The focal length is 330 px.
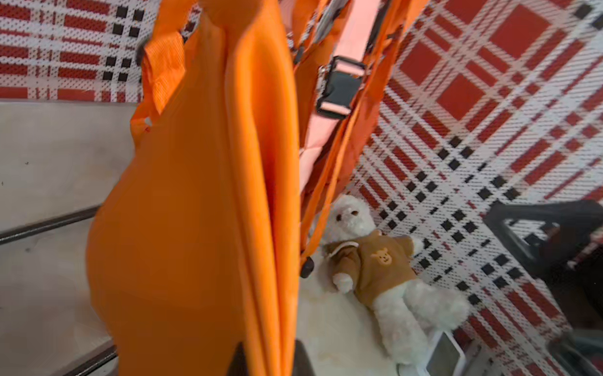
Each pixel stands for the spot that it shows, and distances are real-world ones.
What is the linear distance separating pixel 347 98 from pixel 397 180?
48.3 centimetres

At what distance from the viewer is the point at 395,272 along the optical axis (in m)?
0.639

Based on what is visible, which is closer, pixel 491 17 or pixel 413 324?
pixel 413 324

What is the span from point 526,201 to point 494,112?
0.171 meters

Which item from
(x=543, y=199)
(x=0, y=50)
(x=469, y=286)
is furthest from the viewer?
(x=469, y=286)

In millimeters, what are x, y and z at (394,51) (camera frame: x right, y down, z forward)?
(123, -175, 456)

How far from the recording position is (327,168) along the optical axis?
0.446 m

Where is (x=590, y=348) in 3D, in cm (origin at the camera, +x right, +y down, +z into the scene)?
(13.4, 7.0, 17.3)

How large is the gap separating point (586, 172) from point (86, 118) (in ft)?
2.931

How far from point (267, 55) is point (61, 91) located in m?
0.714

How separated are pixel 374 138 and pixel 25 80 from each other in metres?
0.749

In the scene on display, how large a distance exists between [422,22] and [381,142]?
263mm

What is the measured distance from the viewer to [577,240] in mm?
262

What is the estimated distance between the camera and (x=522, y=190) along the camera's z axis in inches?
26.78

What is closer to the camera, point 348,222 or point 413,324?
point 413,324

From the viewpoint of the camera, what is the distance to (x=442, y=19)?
2.358 ft

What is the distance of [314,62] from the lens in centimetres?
38.3

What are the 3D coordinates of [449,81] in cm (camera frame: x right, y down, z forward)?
(30.8, -21.3, 72.9)

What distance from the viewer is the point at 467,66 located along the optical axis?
70.4cm

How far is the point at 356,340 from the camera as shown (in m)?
0.595

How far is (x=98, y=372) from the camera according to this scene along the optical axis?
35.8 cm

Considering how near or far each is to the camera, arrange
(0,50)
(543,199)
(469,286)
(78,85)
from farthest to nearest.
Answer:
(469,286), (543,199), (78,85), (0,50)

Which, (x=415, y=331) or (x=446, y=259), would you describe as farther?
(x=446, y=259)
